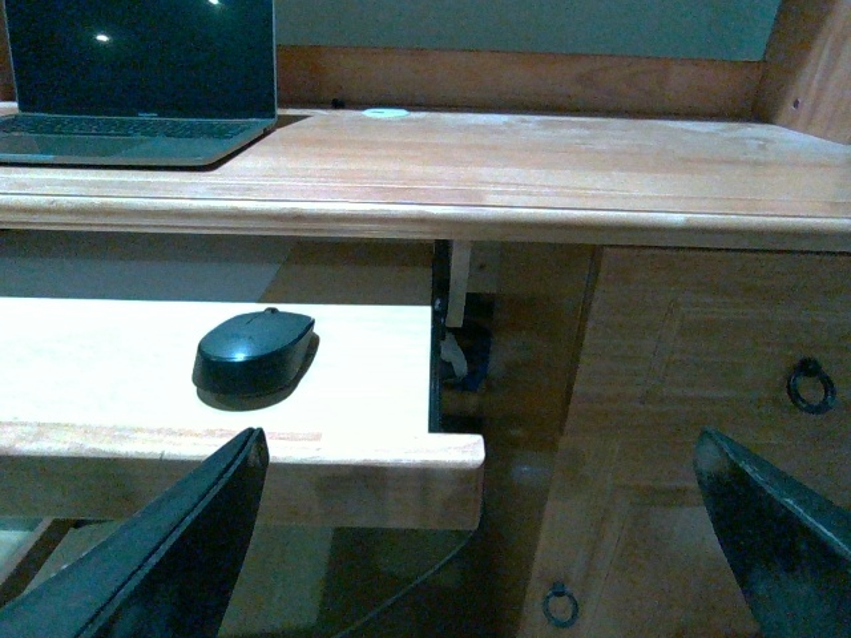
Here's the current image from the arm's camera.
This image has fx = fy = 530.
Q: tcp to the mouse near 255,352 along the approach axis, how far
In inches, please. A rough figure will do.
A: 7 inches
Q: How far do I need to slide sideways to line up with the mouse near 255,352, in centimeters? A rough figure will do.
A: 10 centimeters left
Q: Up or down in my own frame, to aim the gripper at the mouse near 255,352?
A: down
